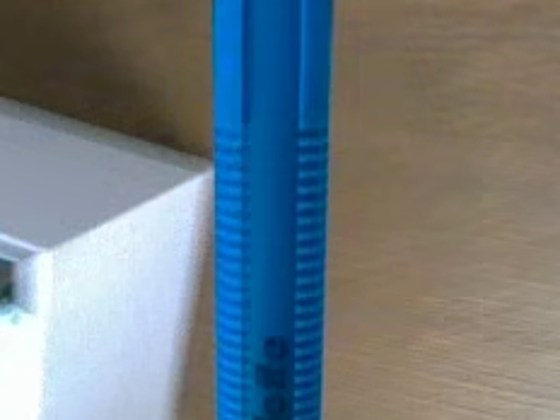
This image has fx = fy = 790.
What depth does the camera see the spot at pixel (191, 189) at (inches)?
approx. 9.4in
Work out how far the spot at pixel (421, 385) is from the camera's viewpoint. Report lengths in inches.
approx. 9.7in
Check: the spot at pixel (30, 225) nearer than 2.9in to camera? Write 1 for yes and 0 for no.
0
